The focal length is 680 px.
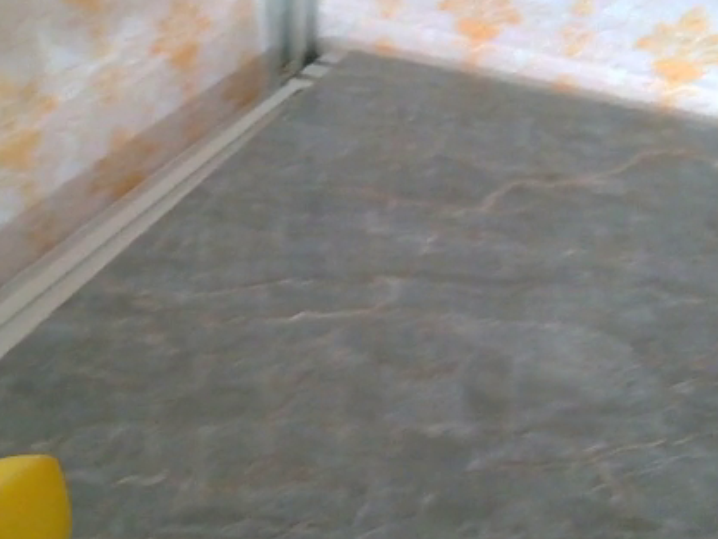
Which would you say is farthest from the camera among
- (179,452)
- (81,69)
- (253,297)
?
(81,69)

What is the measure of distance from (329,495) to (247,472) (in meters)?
0.029

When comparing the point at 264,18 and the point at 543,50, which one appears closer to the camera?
the point at 543,50

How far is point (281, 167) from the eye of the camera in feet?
1.241

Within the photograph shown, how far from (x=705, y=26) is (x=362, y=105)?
0.229 m

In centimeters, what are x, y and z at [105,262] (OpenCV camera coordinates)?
(-11.5, -0.3, 31.2)

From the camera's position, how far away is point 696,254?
1.077ft

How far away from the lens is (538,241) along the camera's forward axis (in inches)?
13.08

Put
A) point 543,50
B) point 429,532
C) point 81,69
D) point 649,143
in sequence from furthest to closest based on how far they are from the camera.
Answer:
point 543,50 > point 649,143 > point 81,69 > point 429,532

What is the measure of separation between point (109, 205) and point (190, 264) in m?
0.141

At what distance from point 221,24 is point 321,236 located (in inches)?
8.91

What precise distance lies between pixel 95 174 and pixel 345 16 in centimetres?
24.0

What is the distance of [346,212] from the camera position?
347 mm

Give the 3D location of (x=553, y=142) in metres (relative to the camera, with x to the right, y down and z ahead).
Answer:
(0.120, -0.079, 0.411)

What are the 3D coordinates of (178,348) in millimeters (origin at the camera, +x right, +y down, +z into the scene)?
(-71, 31, 272)

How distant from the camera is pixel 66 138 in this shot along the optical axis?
376 millimetres

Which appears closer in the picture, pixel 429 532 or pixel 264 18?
pixel 429 532

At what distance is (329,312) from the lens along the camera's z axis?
0.290 m

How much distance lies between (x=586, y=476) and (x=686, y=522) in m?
0.033

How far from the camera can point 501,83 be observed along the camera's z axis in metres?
0.475

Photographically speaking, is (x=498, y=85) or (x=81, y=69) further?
(x=498, y=85)

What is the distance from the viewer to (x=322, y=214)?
34.5 centimetres

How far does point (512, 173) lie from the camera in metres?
0.381
